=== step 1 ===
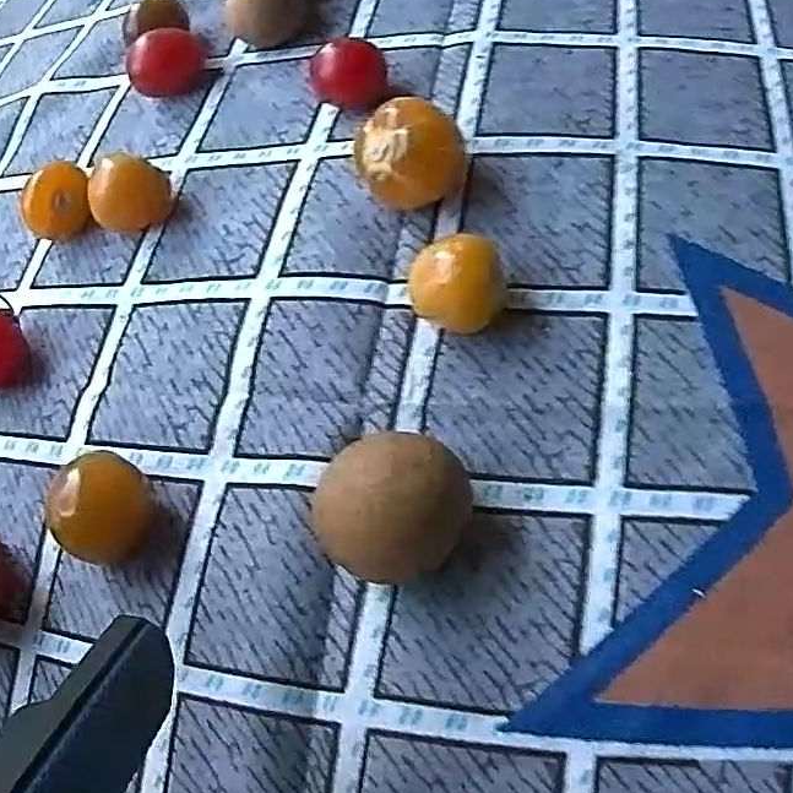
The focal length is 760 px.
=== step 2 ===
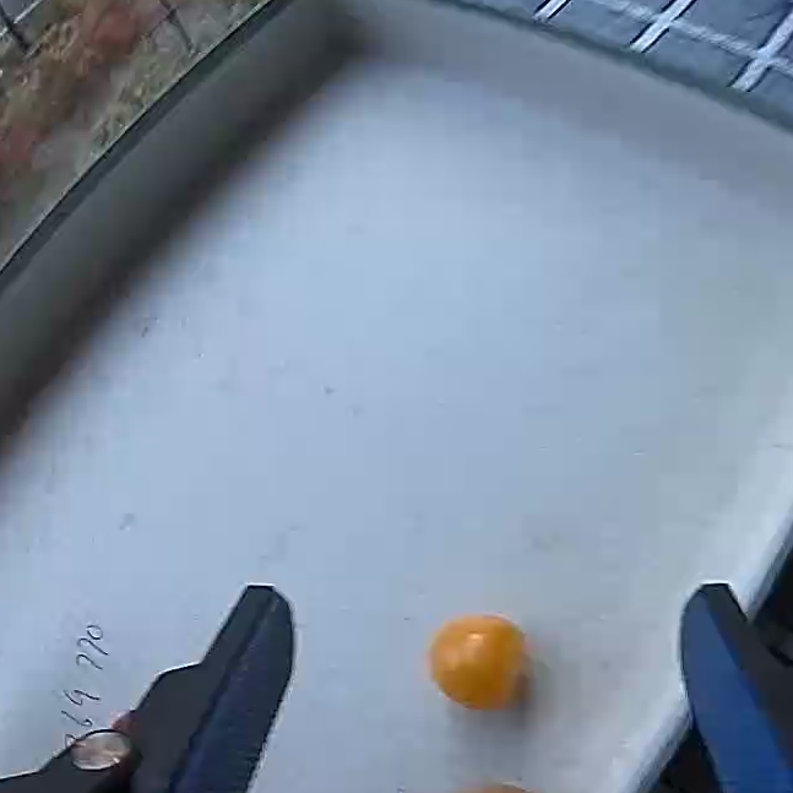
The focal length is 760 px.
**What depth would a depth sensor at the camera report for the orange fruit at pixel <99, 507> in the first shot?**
13.0 centimetres

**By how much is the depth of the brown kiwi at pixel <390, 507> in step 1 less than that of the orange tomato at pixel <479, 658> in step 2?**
2.3 centimetres

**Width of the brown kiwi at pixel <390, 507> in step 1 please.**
2.6 centimetres

